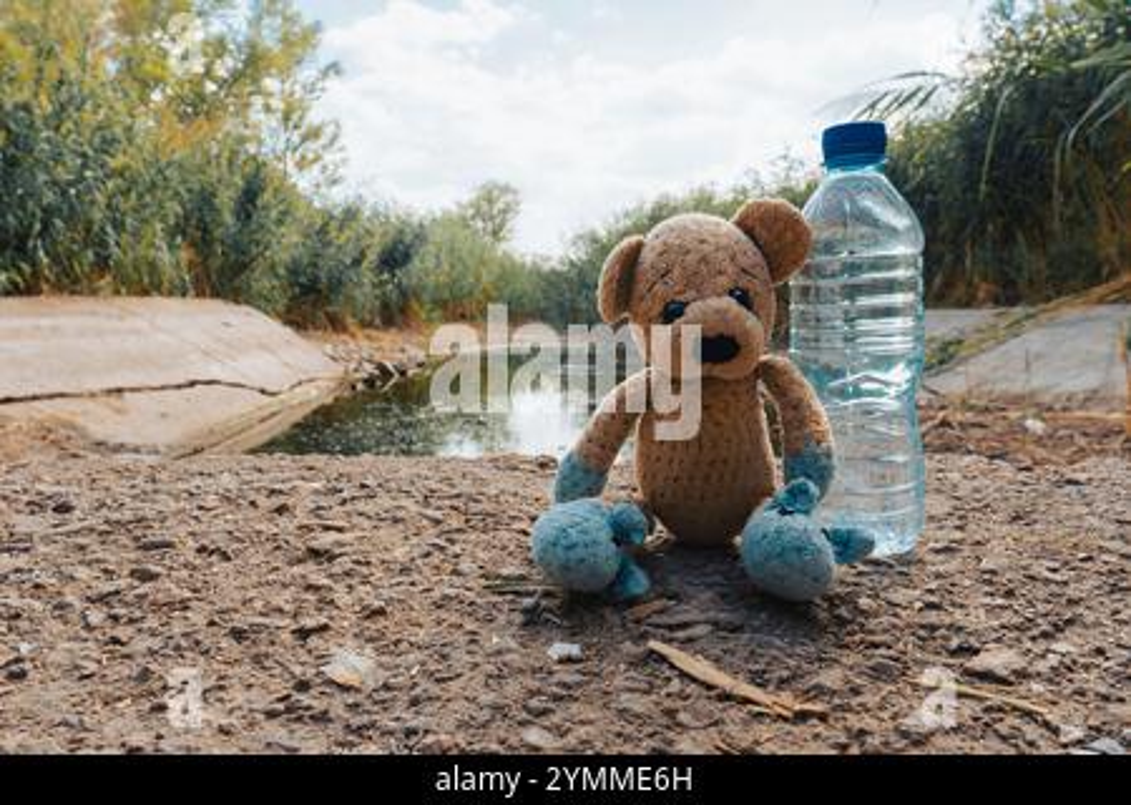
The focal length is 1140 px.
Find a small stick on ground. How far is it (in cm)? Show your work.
Position in the image: (732, 685)
Edge pixels: (649, 647), (818, 713)
Size in the image = sqrt((818 - 649)^2 + (713 - 647)^2) = 181 px
Actual size ≈ 6.9 cm
Distance from the camera = focal length * actual size / size in the image = 1140 * 6.9 / 181 = 43.5 cm
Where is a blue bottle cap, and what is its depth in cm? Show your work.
Position in the image: (855, 144)
Edge pixels: (825, 149), (885, 137)
Size in the image = sqrt((885 - 825)^2 + (149 - 137)^2) = 61 px
Actual size ≈ 2.9 cm
Distance from the camera = focal length * actual size / size in the image = 1140 * 2.9 / 61 = 54.2 cm
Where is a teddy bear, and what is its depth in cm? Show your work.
Position in the image: (730, 421)
Edge pixels: (639, 597), (745, 205)
Size in the image = sqrt((745 - 639)^2 + (597 - 205)^2) = 406 px
Actual size ≈ 17.8 cm
Distance from the camera = focal length * actual size / size in the image = 1140 * 17.8 / 406 = 50.0 cm
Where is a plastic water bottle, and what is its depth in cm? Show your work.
Position in the image: (865, 335)
Edge pixels: (850, 124), (880, 552)
Size in the image = sqrt((880 - 850)^2 + (552 - 124)^2) = 429 px
Actual size ≈ 24.9 cm
Distance from the camera = focal length * actual size / size in the image = 1140 * 24.9 / 429 = 66.2 cm
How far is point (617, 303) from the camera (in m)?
0.507
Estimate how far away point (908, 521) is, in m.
0.602
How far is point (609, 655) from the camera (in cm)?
44.8
